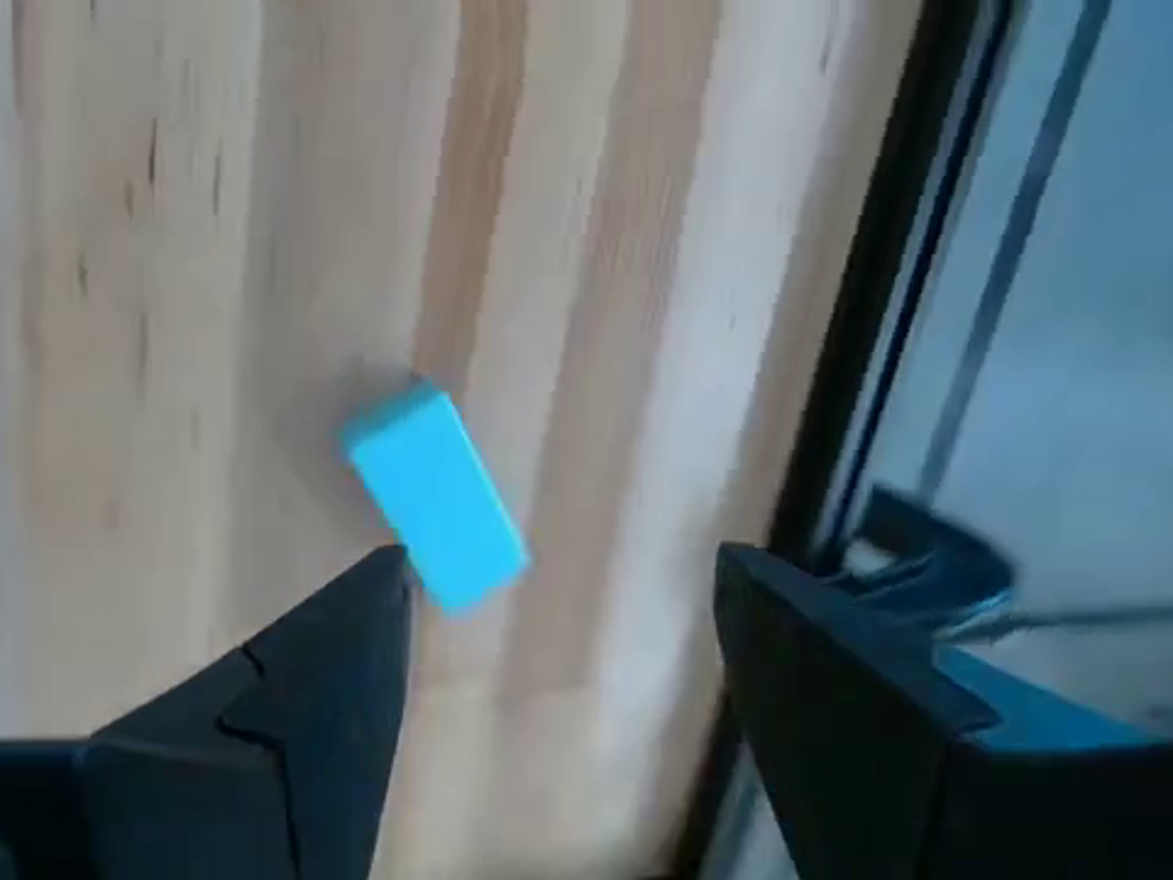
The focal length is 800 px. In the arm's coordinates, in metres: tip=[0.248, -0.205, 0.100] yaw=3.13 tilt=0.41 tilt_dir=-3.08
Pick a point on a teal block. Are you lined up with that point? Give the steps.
Teal block: pixel (414, 455)
Going straight down, the gripper lands at: (364, 382)
Error right in the image ≈ 0.008 m
Error up in the image ≈ -0.016 m
Image right, in the arm's axes = (cos(yaw), sin(yaw)) = (cos(3.13), sin(3.13)) = (-1.000, 0.012)
Image up, in the arm's axes = (-sin(yaw), cos(yaw)) = (-0.012, -1.000)
Move = error right × image right + error up × image up = 0.008 × (-1.000, 0.012) + (-0.016) × (-0.012, -1.000) = (-0.008, 0.016) m
Target = tip + move = (0.248, -0.205) + (-0.008, 0.016) = (0.240, -0.189) m
Distance to move = √((-0.008)² + 0.016²) = 0.018 m
Lined up (within 0.02 m)? 0.018 < 0.02, so yes
